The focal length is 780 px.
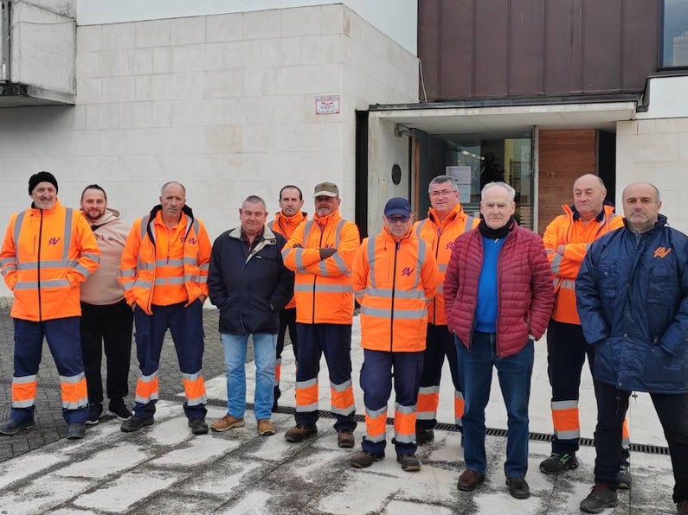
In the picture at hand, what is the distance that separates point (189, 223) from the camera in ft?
19.1

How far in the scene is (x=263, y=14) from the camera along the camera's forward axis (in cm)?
1130

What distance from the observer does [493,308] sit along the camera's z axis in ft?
15.0

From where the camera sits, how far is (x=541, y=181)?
1317cm

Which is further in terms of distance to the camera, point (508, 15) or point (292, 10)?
point (508, 15)

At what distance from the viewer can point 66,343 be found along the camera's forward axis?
5.60 meters

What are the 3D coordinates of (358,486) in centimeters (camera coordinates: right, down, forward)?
(9, 135, 459)

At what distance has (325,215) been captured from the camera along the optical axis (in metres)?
5.42

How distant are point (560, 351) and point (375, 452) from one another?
1.35 meters

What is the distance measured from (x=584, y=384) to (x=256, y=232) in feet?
11.8

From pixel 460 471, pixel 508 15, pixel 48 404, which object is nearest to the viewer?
pixel 460 471

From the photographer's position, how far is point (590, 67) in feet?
41.9

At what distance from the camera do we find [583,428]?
5.94 m

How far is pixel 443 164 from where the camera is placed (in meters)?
14.1

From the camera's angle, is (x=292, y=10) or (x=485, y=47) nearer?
(x=292, y=10)

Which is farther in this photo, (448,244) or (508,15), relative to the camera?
(508,15)

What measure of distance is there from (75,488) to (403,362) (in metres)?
2.10

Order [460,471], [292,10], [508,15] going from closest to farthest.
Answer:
[460,471]
[292,10]
[508,15]

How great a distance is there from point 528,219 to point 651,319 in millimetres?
8906

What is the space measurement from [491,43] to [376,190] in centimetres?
381

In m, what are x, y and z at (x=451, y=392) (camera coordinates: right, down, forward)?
(0.97, 1.23, 7.07)

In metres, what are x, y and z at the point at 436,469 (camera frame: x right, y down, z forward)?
(0.59, 1.35, 4.95)

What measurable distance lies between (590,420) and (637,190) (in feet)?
8.55
